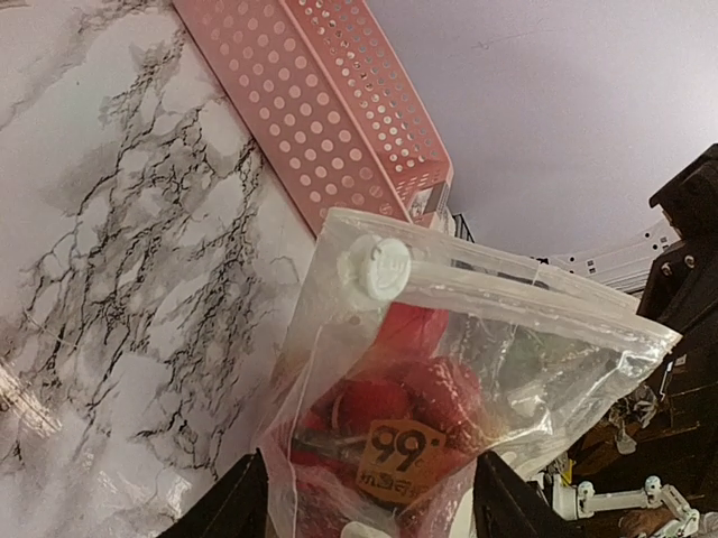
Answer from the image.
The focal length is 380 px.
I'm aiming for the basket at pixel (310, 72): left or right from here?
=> Left
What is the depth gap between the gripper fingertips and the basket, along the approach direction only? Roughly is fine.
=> 19 cm
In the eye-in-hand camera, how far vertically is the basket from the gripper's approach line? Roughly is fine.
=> Up 12 cm
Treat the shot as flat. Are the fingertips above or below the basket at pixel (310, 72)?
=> Below
